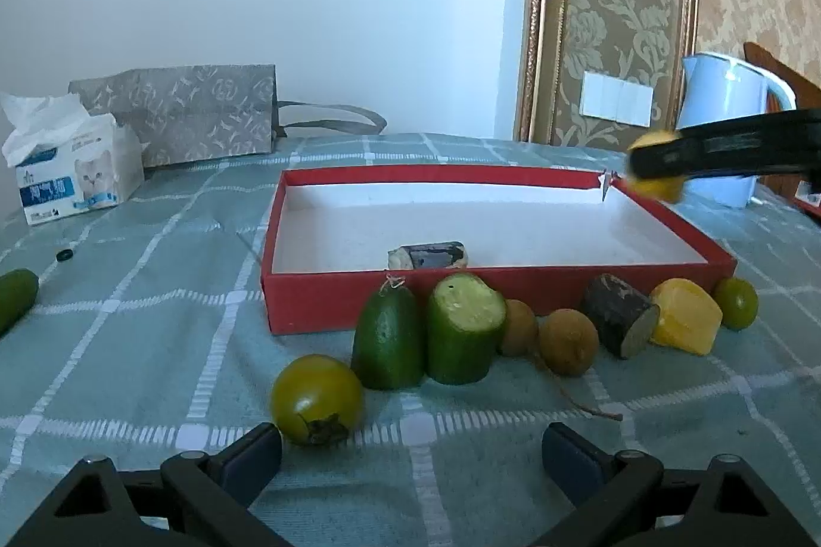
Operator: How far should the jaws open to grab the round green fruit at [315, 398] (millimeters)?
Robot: Roughly 34 millimeters.
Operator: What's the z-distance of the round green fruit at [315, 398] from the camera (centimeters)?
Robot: Roughly 14.9 centimeters from the viewpoint.
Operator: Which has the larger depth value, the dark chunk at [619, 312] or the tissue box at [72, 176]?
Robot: Looks like the tissue box.
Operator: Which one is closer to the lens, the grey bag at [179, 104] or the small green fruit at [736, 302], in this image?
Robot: The small green fruit, by the look of it.
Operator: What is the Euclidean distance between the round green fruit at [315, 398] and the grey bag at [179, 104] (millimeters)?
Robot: About 498 millimeters, straight-line.
